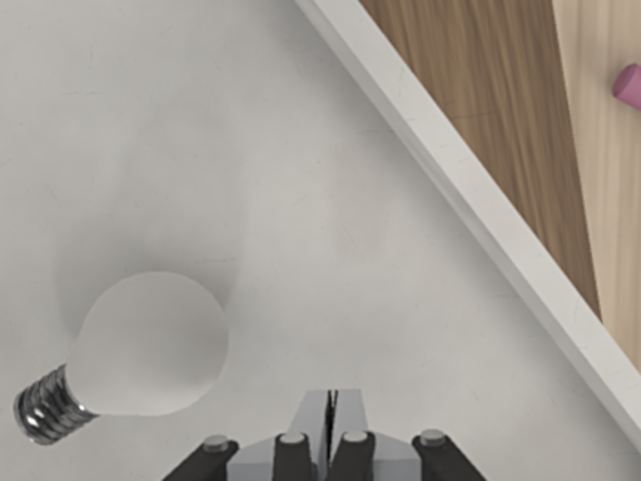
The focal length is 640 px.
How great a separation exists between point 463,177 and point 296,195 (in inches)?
2.54

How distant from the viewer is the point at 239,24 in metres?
0.176

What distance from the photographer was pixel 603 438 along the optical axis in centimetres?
18.4

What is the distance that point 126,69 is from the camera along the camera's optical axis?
0.180 meters

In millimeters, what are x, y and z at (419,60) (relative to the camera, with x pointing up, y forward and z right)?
(51, 177, 28)

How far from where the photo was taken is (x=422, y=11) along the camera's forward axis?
0.175 metres

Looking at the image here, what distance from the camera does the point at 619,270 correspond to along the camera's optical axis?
18.1cm

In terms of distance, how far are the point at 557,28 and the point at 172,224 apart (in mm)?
121

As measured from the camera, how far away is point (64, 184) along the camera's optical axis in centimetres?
18.6

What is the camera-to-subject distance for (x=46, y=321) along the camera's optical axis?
191mm

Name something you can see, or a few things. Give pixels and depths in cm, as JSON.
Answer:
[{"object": "bin", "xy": [244, 174], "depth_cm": 18.2}, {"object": "bulb", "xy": [131, 358], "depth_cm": 15.2}]

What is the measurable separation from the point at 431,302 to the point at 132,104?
10.1 centimetres

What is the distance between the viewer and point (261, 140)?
180 millimetres

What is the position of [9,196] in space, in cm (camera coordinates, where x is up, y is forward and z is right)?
(1.3, 18.7, -8.8)
